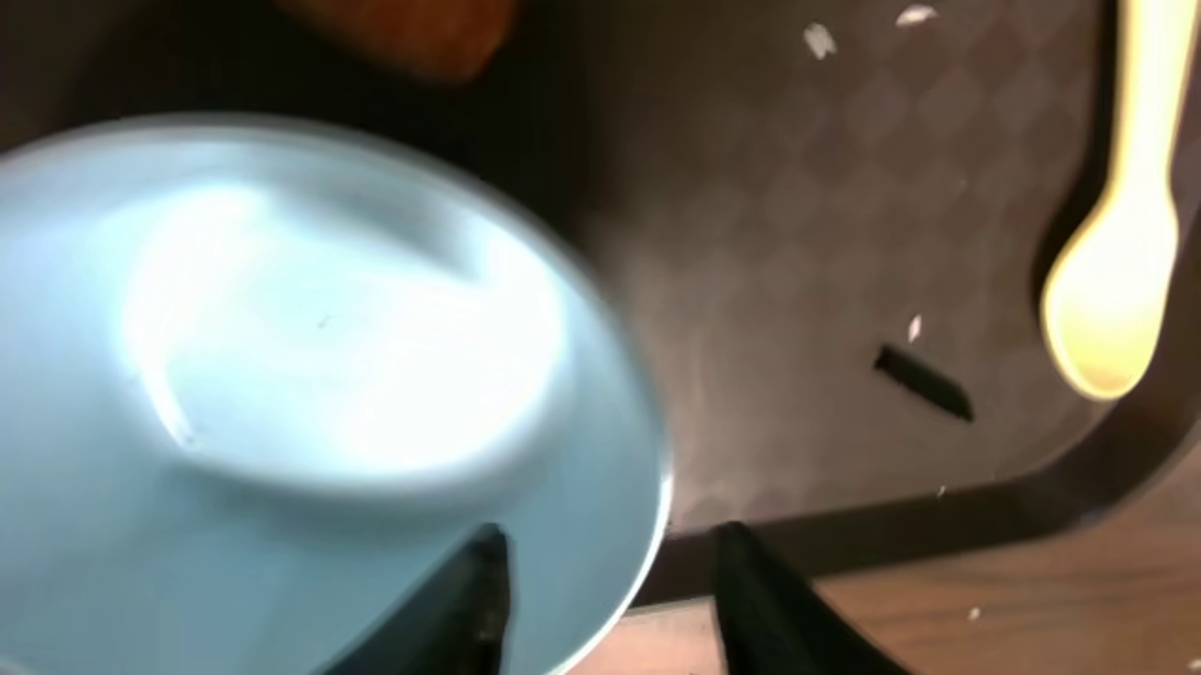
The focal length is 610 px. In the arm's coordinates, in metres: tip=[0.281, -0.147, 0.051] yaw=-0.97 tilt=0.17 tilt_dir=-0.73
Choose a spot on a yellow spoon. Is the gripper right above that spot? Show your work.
Yellow spoon: at (1111, 270)
Spot straight below the gripper: (573, 435)
Offset right in the picture ≈ 0.133 m
Offset up in the picture ≈ 0.026 m
Picture right, in the arm's axes = (cos(yaw), sin(yaw)) = (cos(-0.97), sin(-0.97)) = (0.565, -0.825)
Picture up, in the arm's axes = (-sin(yaw), cos(yaw)) = (0.825, 0.565)
Move = offset right × picture right + offset up × picture up = 0.133 × (0.565, -0.825) + 0.026 × (0.825, 0.565) = (0.097, -0.095) m
New position = tip + move = (0.281, -0.147) + (0.097, -0.095) = (0.378, -0.242) m
Distance to move = √(0.097² + (-0.095)²) = 0.136 m
Lined up (within 0.02 m)? 0.136 ≥ 0.02, so no
